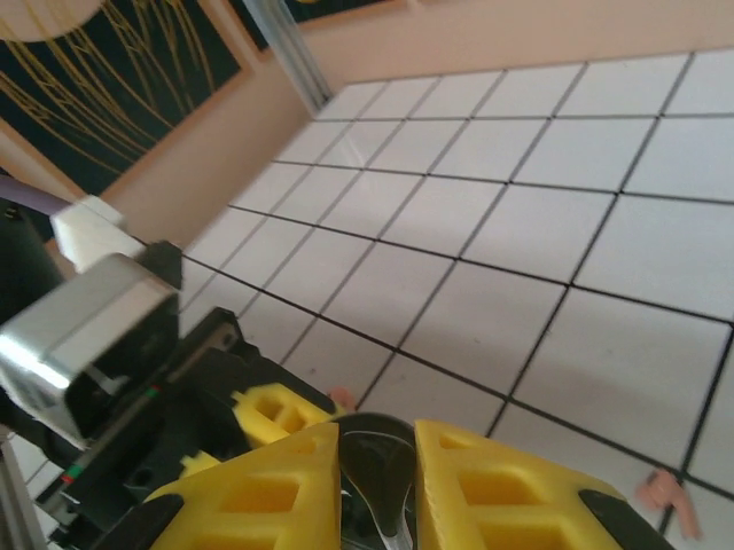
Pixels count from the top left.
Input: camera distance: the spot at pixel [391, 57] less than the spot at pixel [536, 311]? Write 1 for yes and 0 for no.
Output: 0
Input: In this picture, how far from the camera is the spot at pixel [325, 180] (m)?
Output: 0.596 m.
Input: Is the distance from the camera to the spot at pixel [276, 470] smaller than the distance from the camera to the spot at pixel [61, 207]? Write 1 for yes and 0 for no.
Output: 1
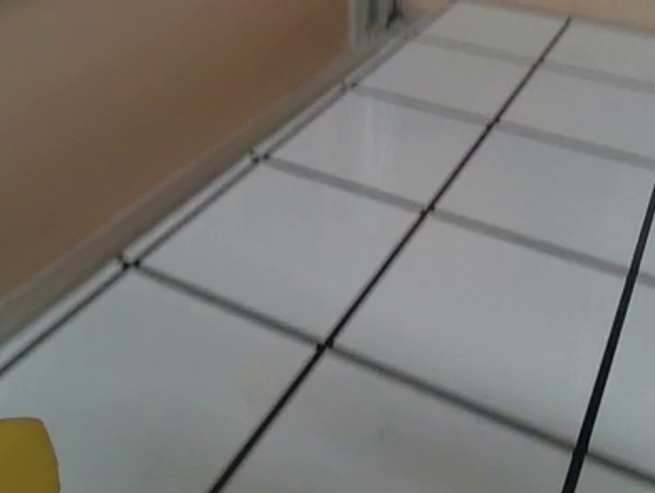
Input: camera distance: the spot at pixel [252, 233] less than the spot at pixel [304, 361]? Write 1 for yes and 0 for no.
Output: 0
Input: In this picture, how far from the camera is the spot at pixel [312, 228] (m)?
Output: 0.319 m.
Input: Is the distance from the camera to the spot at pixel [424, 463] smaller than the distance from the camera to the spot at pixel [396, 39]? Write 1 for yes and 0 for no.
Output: 1
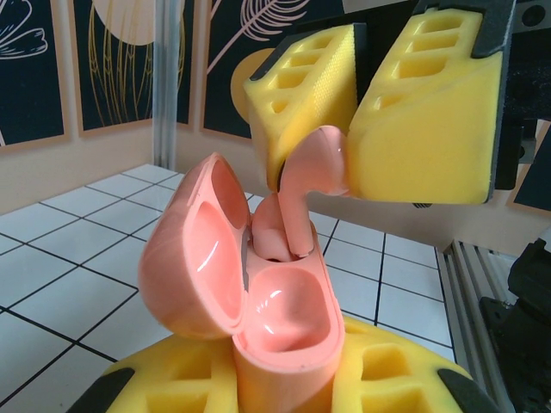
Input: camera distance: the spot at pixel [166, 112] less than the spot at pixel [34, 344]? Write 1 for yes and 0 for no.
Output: 0
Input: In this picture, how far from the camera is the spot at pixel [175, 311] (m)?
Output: 0.062 m.
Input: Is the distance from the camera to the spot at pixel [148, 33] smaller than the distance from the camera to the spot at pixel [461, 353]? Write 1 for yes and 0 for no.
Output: 0
